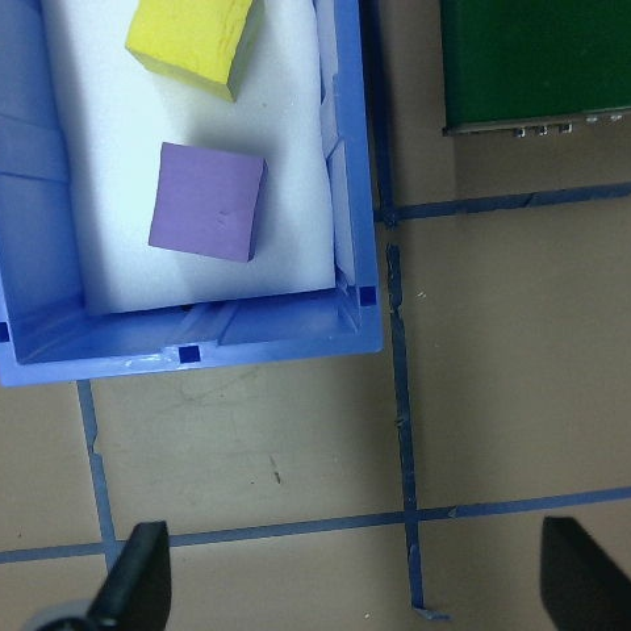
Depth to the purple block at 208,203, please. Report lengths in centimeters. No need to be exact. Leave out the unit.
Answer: 34
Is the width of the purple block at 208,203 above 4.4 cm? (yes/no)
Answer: Yes
